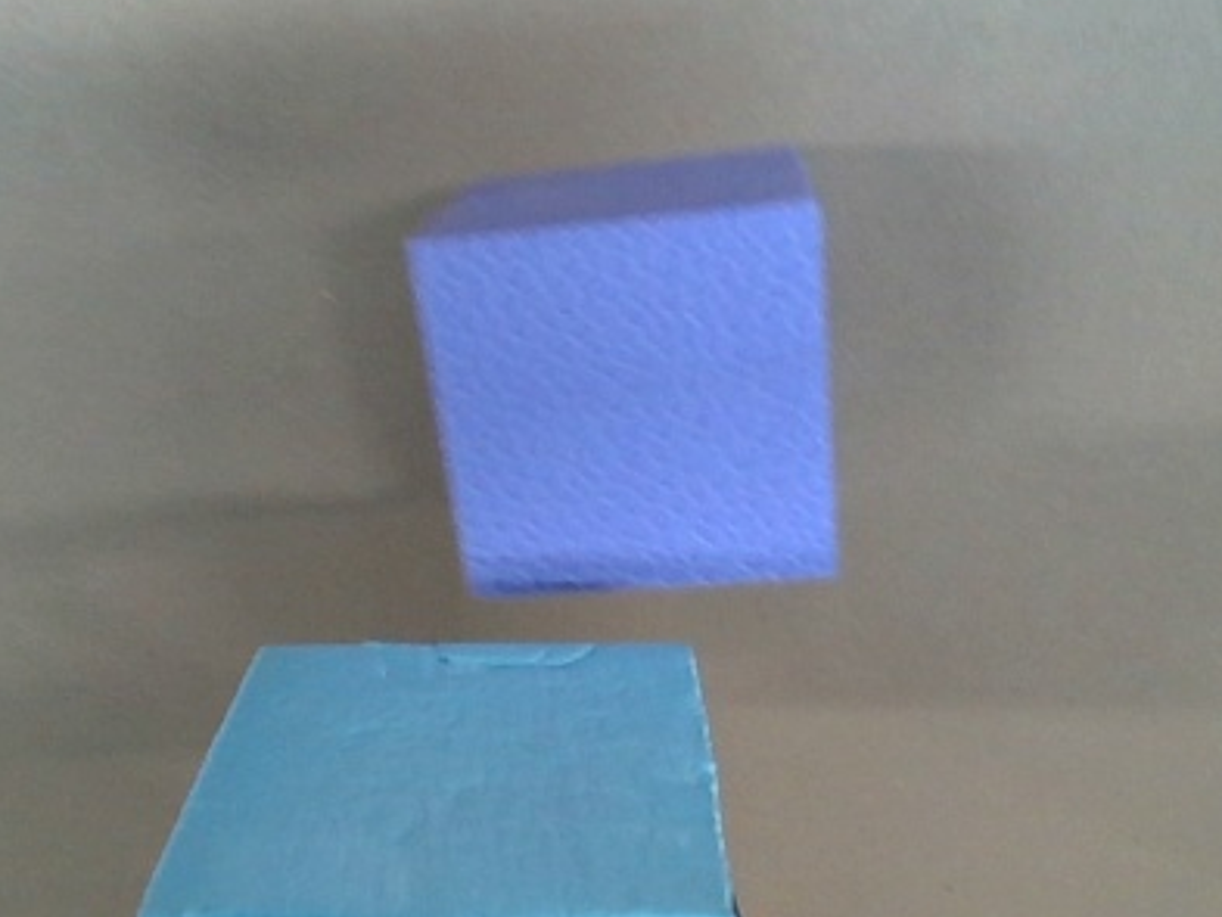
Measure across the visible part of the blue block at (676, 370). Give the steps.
Actual size ≈ 5.7 cm
Opposite edges: (432, 383), (824, 363)
Apparent size = √((824 - 432)² + (383 - 363)²) = 393 px
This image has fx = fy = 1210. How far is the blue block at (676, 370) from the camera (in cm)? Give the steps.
Distance from the camera = focal length × actual size / apparent size = 1210 × 5.7 / 393 = 17.5 cm
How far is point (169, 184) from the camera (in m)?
0.223
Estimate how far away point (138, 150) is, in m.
0.222
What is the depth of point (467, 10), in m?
0.205
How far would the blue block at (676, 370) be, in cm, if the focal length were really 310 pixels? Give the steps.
Distance from the camera = focal length × actual size / apparent size = 310 × 5.7 / 393 = 4.5 cm
